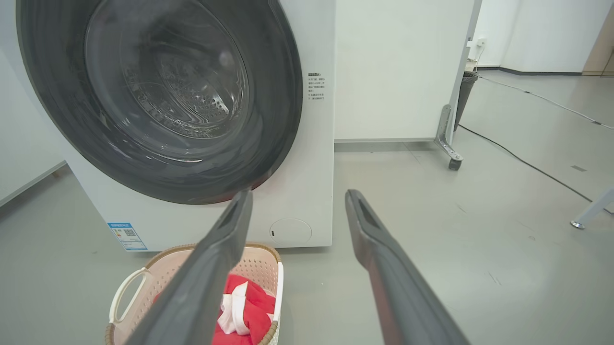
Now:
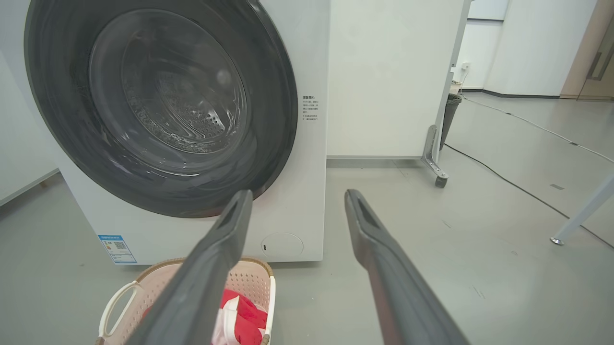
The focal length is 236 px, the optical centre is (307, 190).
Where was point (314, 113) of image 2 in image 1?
[321, 91]
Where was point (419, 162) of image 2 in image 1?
[432, 144]
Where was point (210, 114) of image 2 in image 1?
[214, 99]
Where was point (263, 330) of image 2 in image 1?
[271, 316]
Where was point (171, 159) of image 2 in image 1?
[174, 145]
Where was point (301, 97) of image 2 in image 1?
[306, 74]
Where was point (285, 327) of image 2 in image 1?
[294, 312]
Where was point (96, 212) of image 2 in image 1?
[104, 201]
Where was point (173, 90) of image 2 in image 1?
[172, 72]
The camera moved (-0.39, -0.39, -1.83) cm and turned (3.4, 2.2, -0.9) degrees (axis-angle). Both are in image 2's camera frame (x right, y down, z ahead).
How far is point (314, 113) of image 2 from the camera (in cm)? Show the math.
In image 1: (321, 91)
Lens distortion: small
With the camera's turn undone = (321, 91) rotated by (-3.4, -2.2, 0.9) degrees = (313, 107)
Shift in y = 107 - 113 = -6 px, too small to triangulate
Estimated depth ~ 43.9 cm
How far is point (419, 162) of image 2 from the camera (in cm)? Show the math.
In image 1: (432, 144)
Lens distortion: small
With the camera's turn undone = (432, 144) rotated by (-3.4, -2.2, 0.9) degrees = (420, 161)
Shift in x = 420 - 419 = 1 px, too small to triangulate
Estimated depth ~ 120.5 cm
